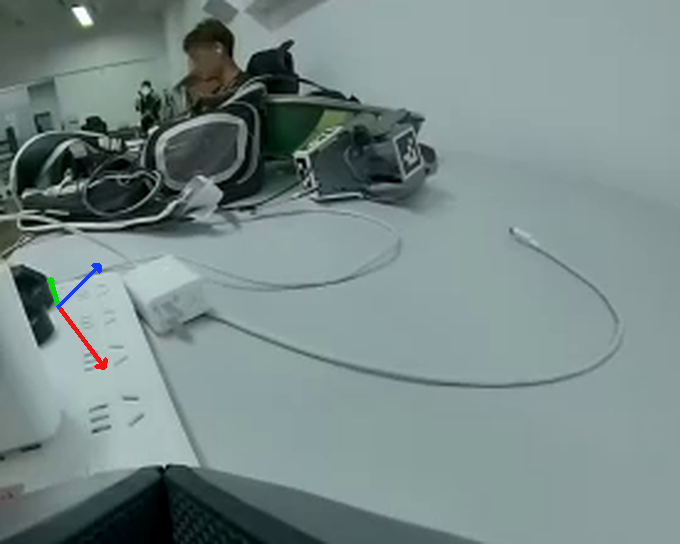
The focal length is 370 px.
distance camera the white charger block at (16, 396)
approx. 85 millimetres
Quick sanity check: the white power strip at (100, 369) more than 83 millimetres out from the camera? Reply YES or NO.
YES
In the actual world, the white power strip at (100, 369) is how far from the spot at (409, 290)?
approx. 227 millimetres
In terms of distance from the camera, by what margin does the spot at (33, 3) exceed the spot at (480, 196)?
approx. 2537 millimetres
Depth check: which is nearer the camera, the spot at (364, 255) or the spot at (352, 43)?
the spot at (364, 255)
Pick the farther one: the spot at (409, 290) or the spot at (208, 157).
the spot at (208, 157)
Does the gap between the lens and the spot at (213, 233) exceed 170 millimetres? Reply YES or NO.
YES
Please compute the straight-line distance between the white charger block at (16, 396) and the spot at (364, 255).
approx. 310 millimetres
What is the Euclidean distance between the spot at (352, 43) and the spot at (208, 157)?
approx. 1347 millimetres
